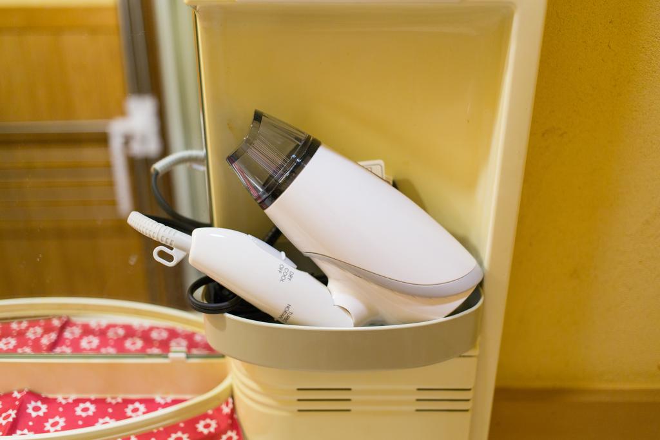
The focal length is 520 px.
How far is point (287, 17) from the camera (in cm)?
39.5
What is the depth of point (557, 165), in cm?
51.8
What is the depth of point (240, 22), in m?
0.395
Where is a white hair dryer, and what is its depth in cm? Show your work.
Position in the image: (331, 235)
Endpoints: (131, 214), (476, 282)
Apparent span = sqrt((476 - 131)**2 + (282 - 214)**2) = 352 px
Actual span ~ 26.0 cm
Depth = focal length * actual span / apparent span = 520 * 26.0 / 352 = 38.4 cm
